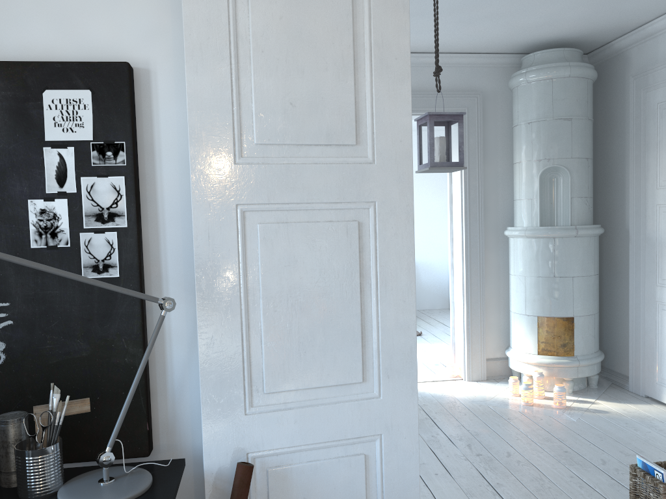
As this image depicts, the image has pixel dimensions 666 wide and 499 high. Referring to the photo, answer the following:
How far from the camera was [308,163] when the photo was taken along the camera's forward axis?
1.68m

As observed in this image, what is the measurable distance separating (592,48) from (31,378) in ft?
15.9

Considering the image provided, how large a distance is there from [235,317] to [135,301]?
31 cm

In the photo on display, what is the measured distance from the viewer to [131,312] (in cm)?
170

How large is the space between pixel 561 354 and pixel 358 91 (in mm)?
3559

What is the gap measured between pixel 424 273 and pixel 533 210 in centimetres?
453

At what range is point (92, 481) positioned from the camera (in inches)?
58.8

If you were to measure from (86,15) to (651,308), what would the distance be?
4256 millimetres

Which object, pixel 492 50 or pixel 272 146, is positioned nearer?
pixel 272 146

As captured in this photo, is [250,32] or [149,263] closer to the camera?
[250,32]

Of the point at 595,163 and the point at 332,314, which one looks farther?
the point at 595,163

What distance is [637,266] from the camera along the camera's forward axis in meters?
4.49

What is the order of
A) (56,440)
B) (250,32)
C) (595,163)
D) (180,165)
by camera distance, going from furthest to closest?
(595,163)
(180,165)
(250,32)
(56,440)

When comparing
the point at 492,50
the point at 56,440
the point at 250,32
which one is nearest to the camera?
the point at 56,440

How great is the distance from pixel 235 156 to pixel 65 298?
644 millimetres

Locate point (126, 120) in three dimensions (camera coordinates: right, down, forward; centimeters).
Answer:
(-60, -40, 167)

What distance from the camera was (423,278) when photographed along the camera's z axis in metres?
9.12

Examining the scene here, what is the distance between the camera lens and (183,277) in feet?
5.80

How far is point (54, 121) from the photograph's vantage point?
64.5 inches

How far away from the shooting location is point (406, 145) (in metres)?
1.76

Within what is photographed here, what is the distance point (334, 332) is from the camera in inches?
67.8

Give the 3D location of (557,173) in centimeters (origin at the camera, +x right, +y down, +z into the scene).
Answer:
(180, -70, 461)

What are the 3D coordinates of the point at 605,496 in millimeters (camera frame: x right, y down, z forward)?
(1380, 1198, 2918)
